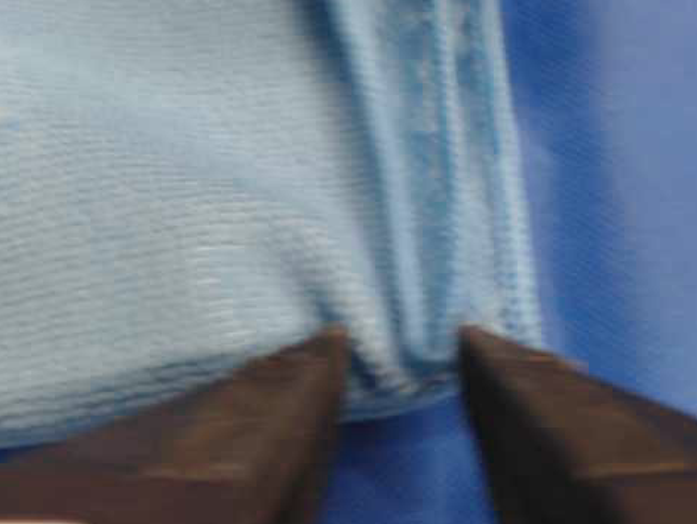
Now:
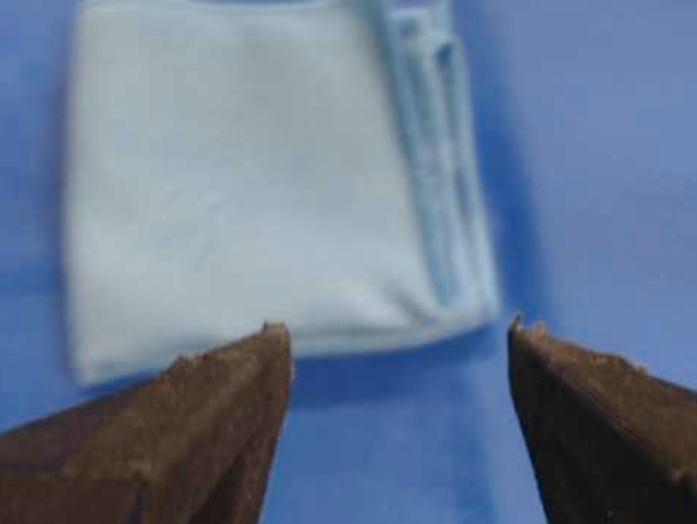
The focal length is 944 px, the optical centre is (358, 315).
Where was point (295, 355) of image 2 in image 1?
hidden
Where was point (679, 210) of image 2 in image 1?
out of view
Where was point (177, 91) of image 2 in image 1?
out of view
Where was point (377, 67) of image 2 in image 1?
out of view
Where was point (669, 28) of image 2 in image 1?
out of view
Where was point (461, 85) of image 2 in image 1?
out of view
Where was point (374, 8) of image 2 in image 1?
out of view
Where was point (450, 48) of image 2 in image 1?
out of view
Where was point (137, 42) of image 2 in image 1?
out of view
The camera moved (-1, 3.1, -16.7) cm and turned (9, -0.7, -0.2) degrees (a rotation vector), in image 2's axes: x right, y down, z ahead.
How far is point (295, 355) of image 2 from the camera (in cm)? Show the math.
Match in image 1: hidden, so can't triangulate
Depth ≈ 32.4 cm
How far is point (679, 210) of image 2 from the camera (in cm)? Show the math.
Match in image 1: out of view, so can't triangulate
Depth ≈ 35.6 cm
